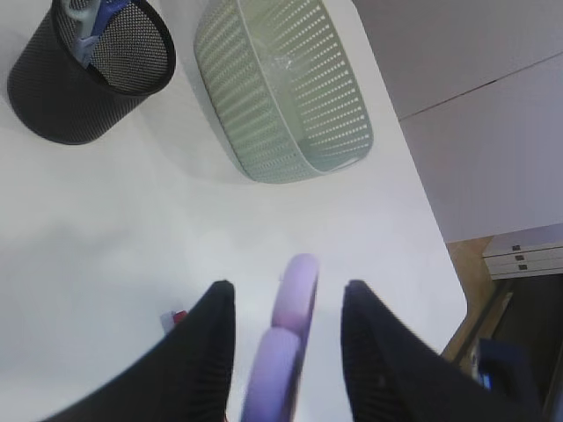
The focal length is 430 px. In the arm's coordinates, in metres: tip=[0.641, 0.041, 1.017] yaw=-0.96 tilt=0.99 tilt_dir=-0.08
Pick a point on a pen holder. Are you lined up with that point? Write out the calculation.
Pen holder: at (69, 103)
Where the gripper would land if lowered straight down: (21, 330)
Error right in the image: about -0.013 m (measured in the arm's xy plane; from this camera angle, the point appears right of the landing spot)
Error up in the image: about 0.144 m
Image right, in the arm's axes = (cos(yaw), sin(yaw)) = (cos(-0.96), sin(-0.96)) = (0.574, -0.819)
Image up, in the arm's axes = (-sin(yaw), cos(yaw)) = (0.819, 0.574)
Move = error right * image right + error up * image up = -0.013 * (0.574, -0.819) + 0.144 * (0.819, 0.574) = (0.110, 0.093) m
New position = tip + move = (0.641, 0.041) + (0.110, 0.093) = (0.751, 0.134) m
Length of the move = sqrt(0.110^2 + 0.093^2) = 0.144 m
Lined up (within 0.02 m)? 0.144 >= 0.02, so no
